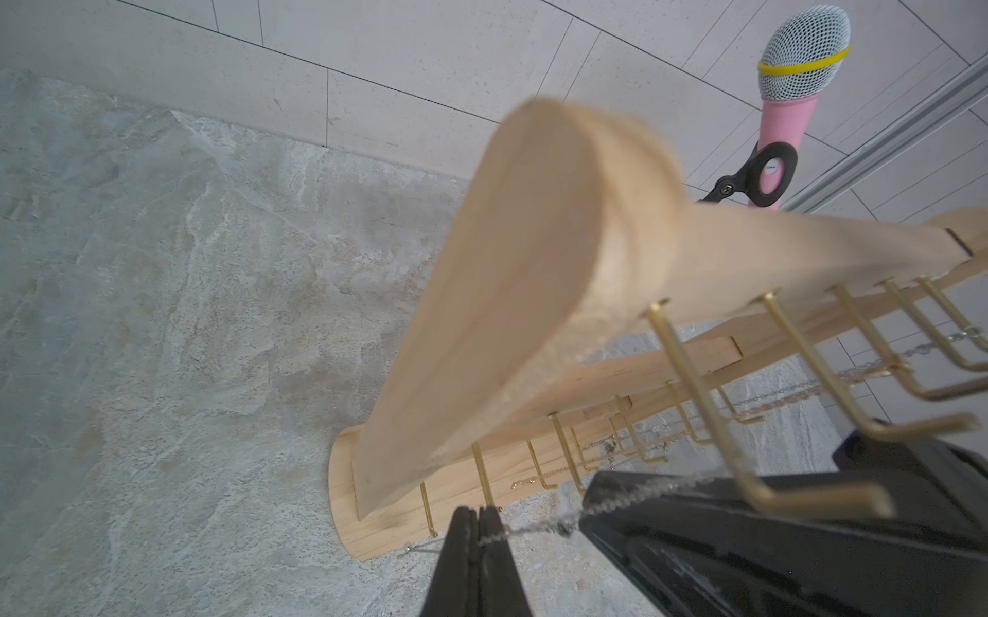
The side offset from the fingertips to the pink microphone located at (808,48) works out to 0.230 m to the right.
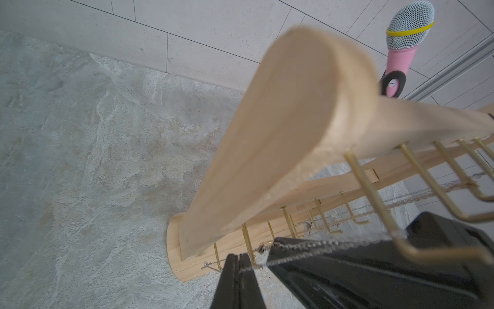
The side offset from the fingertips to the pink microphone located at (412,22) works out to 0.238 m to the right.
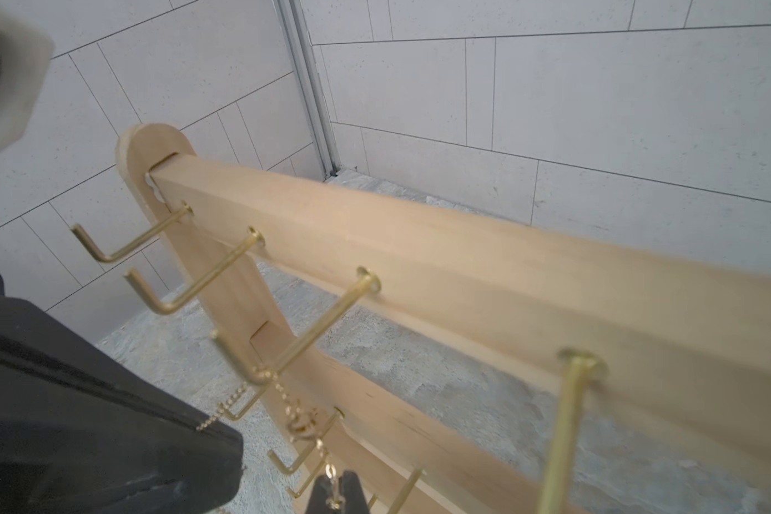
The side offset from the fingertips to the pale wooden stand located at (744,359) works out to 0.044 m to the right.
